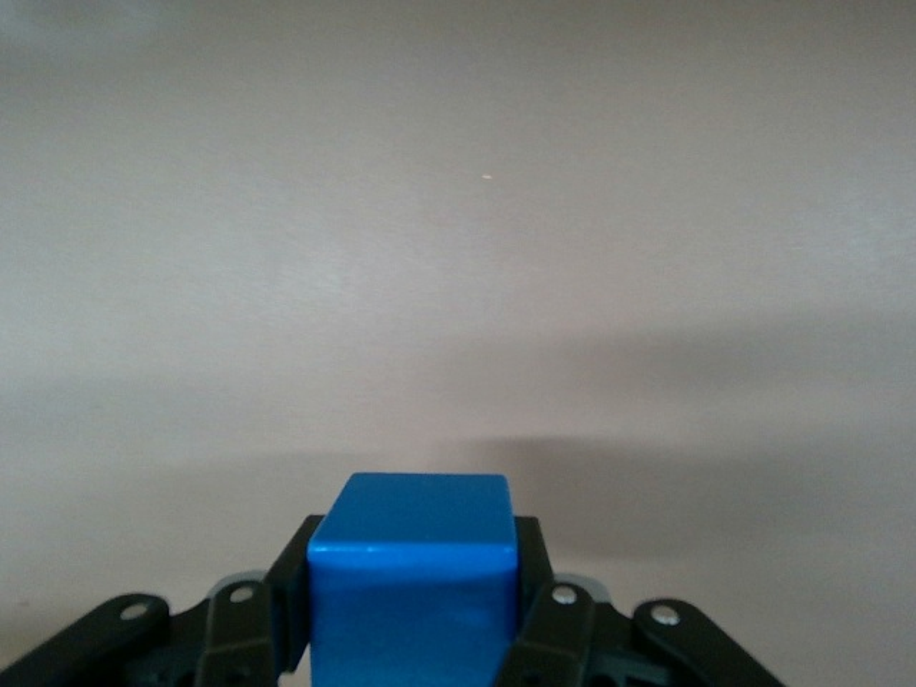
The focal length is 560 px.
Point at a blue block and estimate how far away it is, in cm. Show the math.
Location: (411, 551)
Edge pixels: (311, 580), (515, 580)
Apparent size = 515 - 311 = 204 px
True size ≈ 4.6 cm
Depth = focal length * true size / apparent size = 560 * 4.6 / 204 = 12.6 cm
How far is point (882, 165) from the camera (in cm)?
23.6
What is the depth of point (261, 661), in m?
0.090
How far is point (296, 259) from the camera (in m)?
0.265
